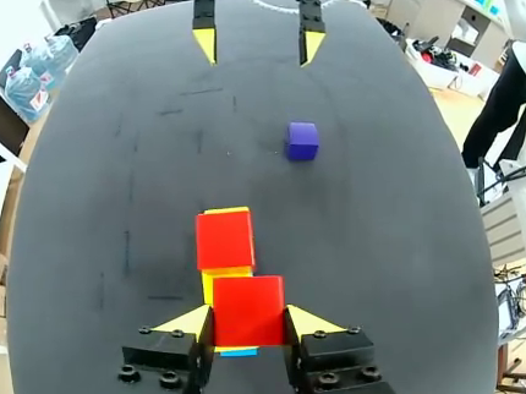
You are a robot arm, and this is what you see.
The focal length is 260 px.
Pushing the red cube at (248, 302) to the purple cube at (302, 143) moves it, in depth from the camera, farther
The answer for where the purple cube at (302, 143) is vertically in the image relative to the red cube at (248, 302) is up.
